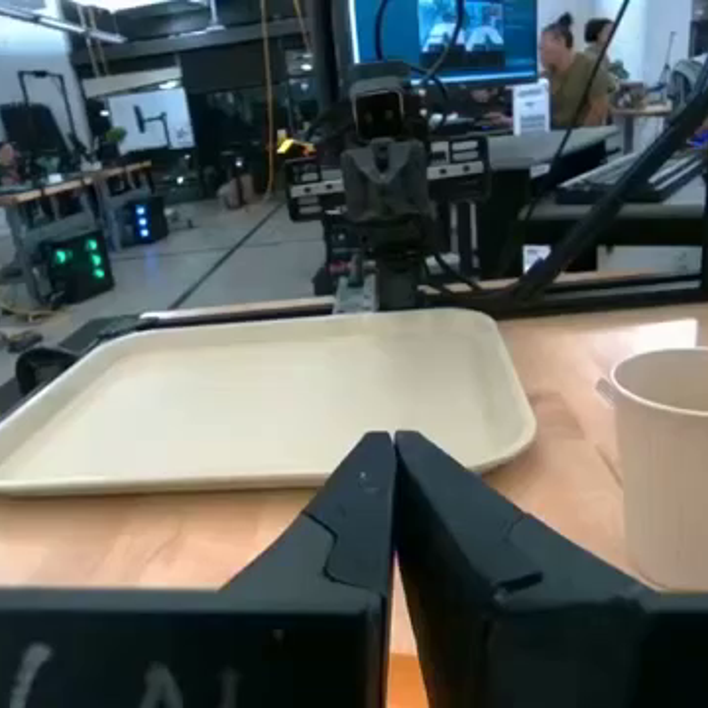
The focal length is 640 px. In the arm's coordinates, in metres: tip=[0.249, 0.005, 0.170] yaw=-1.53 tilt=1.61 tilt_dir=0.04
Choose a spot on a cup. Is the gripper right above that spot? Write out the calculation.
Cup: pixel (699, 500)
Going straight down, the gripper lands: below the image
Error right in the image: about 0.150 m
Error up in the image: about 0.165 m
Image right, in the arm's axes = (cos(yaw), sin(yaw)) = (cos(-1.53), sin(-1.53)) = (0.041, -0.999)
Image up, in the arm's axes = (-sin(yaw), cos(yaw)) = (0.999, 0.041)
Move = error right * image right + error up * image up = 0.150 * (0.041, -0.999) + 0.165 * (0.999, 0.041) = (0.171, -0.143) m
Target = tip + move = (0.249, 0.005) + (0.171, -0.143) = (0.420, -0.138) m
Distance to move = sqrt(0.171^2 + (-0.143)^2) = 0.223 m
Lined up (within 0.02 m)? 0.223 >= 0.02, so no
